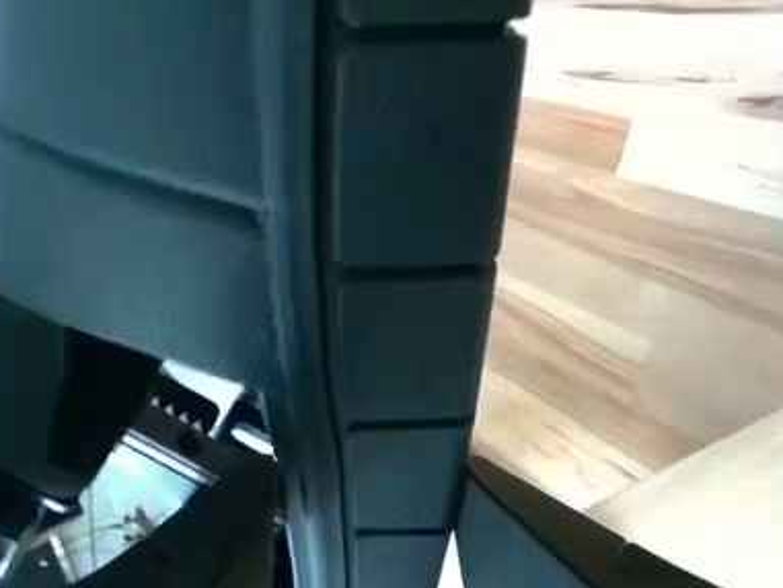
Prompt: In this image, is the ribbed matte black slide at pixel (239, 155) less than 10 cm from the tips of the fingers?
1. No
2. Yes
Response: 2. Yes

